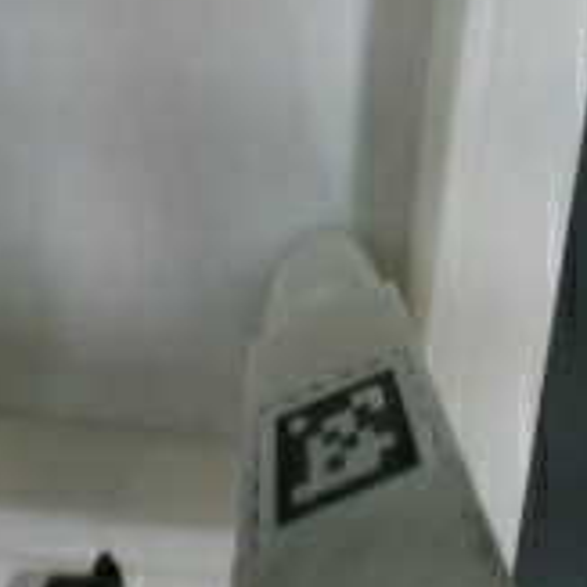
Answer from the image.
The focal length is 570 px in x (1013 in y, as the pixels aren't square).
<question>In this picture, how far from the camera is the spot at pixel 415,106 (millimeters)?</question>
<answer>141 millimeters from the camera.</answer>
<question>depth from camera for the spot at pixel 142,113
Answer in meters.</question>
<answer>Maybe 0.14 meters.</answer>
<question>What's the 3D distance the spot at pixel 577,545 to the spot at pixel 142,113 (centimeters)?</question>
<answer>Close to 14 centimeters.</answer>
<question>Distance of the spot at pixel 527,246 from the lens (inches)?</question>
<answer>The depth is 5 inches.</answer>
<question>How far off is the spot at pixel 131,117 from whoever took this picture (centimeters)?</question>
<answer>That's 14 centimeters.</answer>
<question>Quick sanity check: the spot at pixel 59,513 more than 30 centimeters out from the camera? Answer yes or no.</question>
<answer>No.</answer>
